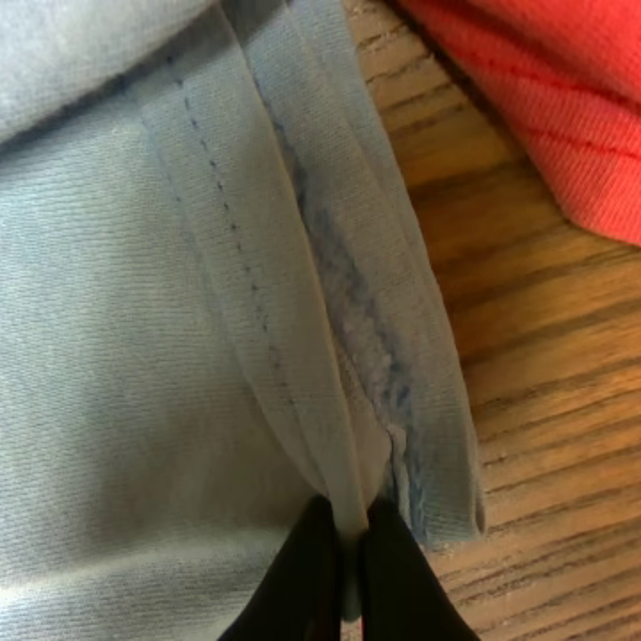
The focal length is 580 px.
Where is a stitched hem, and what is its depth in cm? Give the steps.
Location: (355, 357)
Opposite edges: (322, 278), (425, 244)
Span in the image = sqrt((425 - 322)**2 + (278 - 244)**2) = 108 px
Actual span ~ 1.6 cm
Depth = focal length * actual span / span in the image = 580 * 1.6 / 108 = 8.6 cm
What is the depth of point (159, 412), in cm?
8.9
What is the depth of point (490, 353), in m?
0.091
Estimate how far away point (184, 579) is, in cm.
9.8
